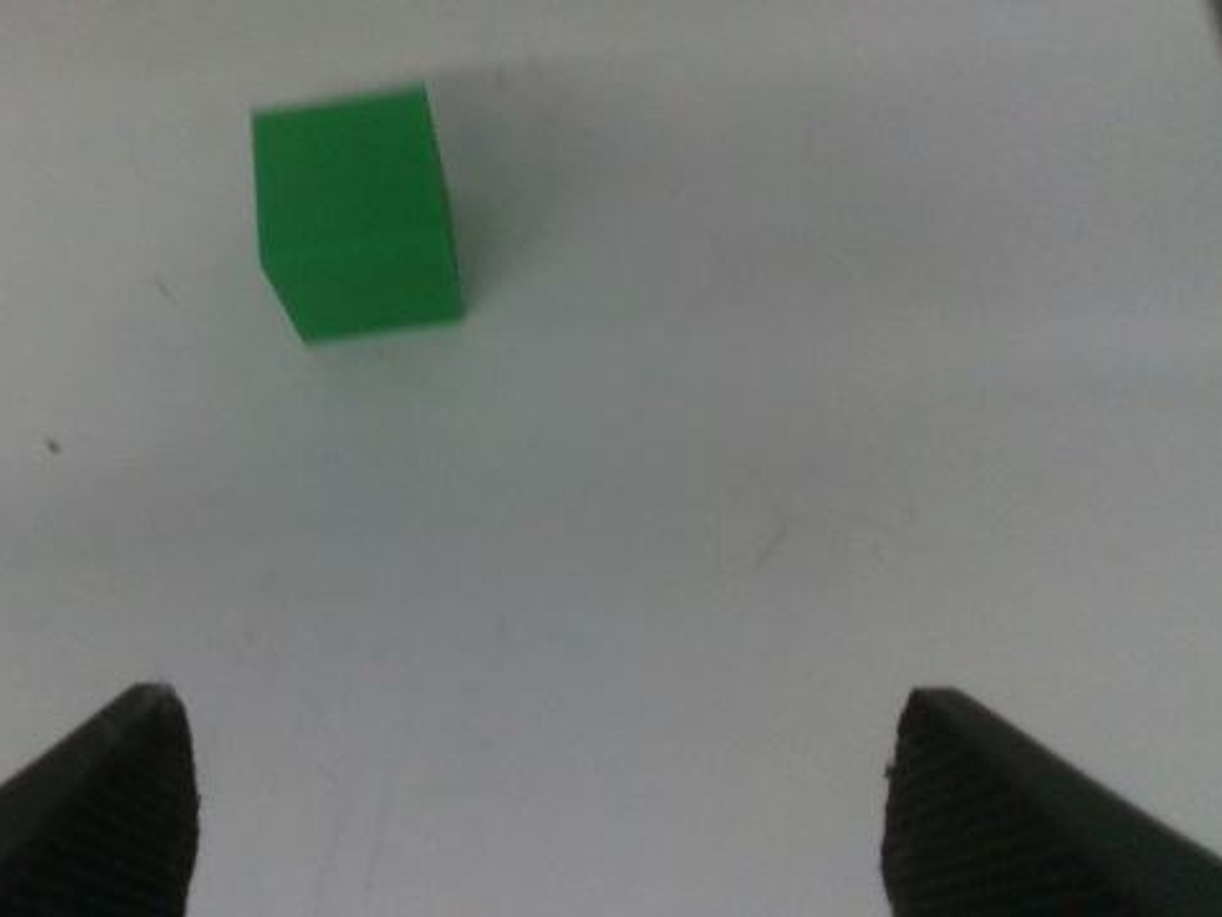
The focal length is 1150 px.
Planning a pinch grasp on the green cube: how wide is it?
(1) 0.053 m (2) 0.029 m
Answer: 1
